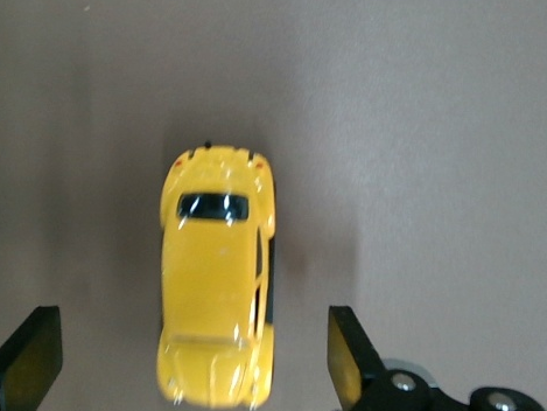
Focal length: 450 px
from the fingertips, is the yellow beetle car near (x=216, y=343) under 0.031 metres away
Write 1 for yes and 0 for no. 1
